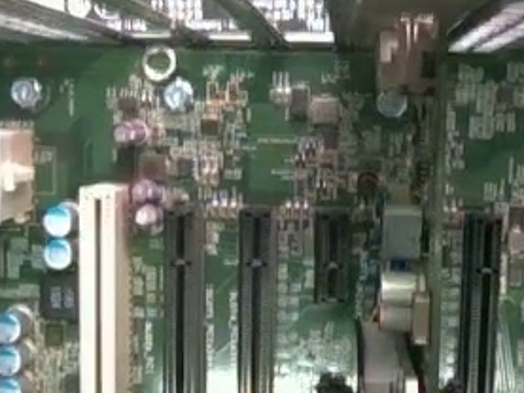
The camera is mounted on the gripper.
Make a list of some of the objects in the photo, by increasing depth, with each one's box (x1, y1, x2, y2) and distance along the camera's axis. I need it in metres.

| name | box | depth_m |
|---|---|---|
| blue capacitor | [42, 200, 78, 238] | 0.199 |
| blue capacitor | [42, 238, 76, 270] | 0.200 |
| black memory slot | [314, 210, 352, 302] | 0.203 |

